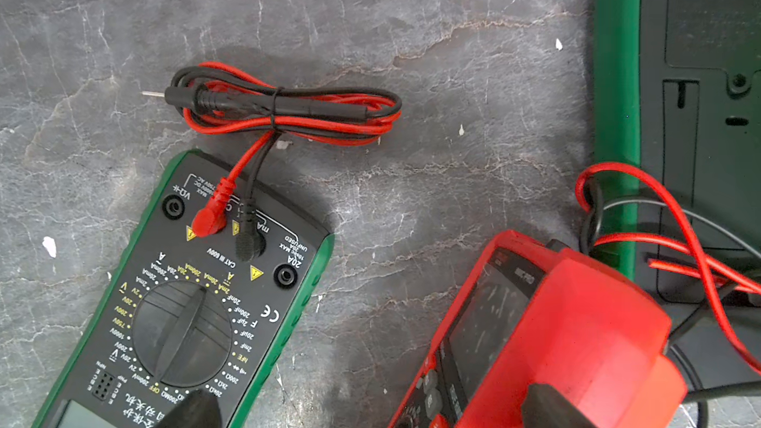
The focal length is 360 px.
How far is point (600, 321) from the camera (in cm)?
9.5
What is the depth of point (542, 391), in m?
0.091
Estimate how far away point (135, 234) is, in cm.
15.7
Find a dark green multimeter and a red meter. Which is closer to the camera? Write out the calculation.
Dark green multimeter: at (197, 314), depth ≈ 15.6 cm
Red meter: at (546, 319), depth ≈ 9.8 cm
Comparison: 9.8 < 15.6
Closer to the camera: red meter
